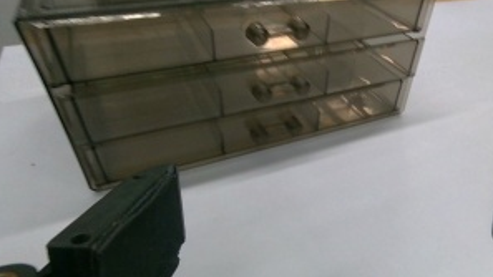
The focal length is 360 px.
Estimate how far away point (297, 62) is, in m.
0.22
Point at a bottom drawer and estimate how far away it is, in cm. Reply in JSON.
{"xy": [188, 145], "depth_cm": 22.8}
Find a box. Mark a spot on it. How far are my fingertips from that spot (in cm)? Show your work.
Where the fingertips would meet: at (329, 181), depth ≈ 11.4 cm
Box: at (214, 58), depth ≈ 19.7 cm
Forward = object depth - fingertip depth = 19.7 - 11.4 = 8.3 cm
Right of the fingertips ≈ -5.6 cm
Down from the fingertips ≈ -6.2 cm
Straight-line distance = sqrt(forward^2 + right^2 + down^2) = sqrt(8.3^2 + (-5.6)^2 + (-6.2)^2) = 11.8 cm
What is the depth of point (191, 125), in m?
0.22
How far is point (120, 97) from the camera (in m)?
0.18
